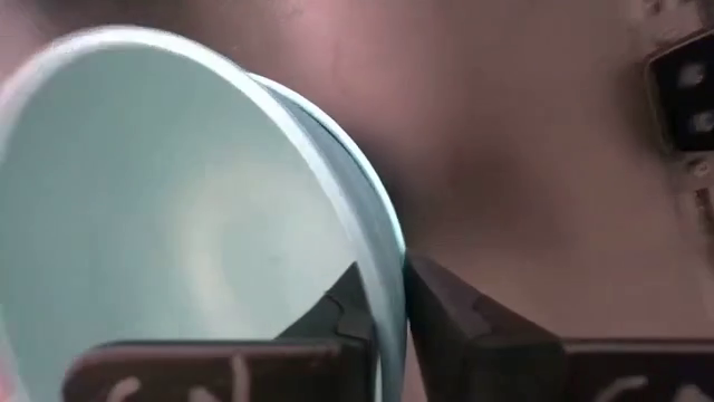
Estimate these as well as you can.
How much more distant than the surface at column 412, row 137 is the surface at column 77, row 32?
(A) 37 mm (B) 17 mm
Answer:
A
What is the true 3D distance from the surface at column 115, row 105 to the surface at column 579, row 173?
(A) 189 mm (B) 352 mm (C) 657 mm
Answer:
A
Is the camera closer to the surface at column 115, row 105 than to the surface at column 322, row 364?
(A) Yes (B) No
Answer:
B
How much distance separates the camera from the surface at column 519, row 44?
(A) 169 mm (B) 308 mm
Answer:
A
100 mm: is the surface at column 655, row 135 farther than that from the camera?
(A) No (B) Yes
Answer:
B
does the surface at column 579, row 173 sit further than 300 mm away from the lens
(A) Yes (B) No
Answer:
B
